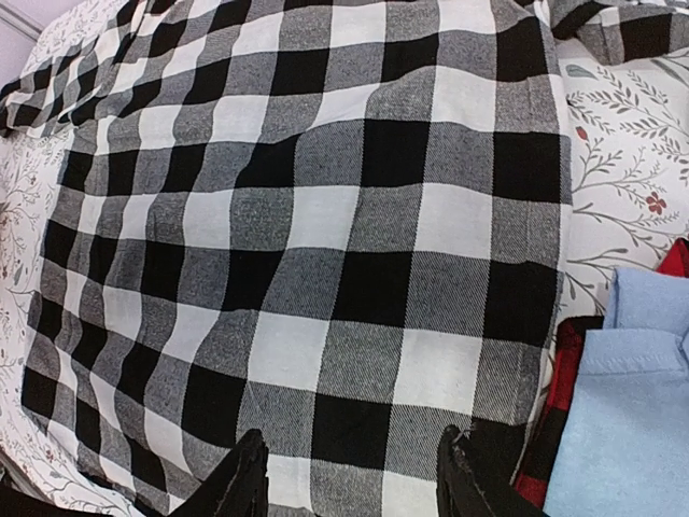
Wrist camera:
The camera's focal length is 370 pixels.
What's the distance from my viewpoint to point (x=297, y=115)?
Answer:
23.5 cm.
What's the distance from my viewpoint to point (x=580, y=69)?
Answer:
18.8 cm.
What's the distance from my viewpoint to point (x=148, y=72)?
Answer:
28.9 cm.
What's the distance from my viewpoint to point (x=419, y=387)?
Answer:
16.7 cm.
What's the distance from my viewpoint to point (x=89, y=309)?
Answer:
25.7 cm.
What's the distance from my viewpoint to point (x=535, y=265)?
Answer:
16.6 cm.
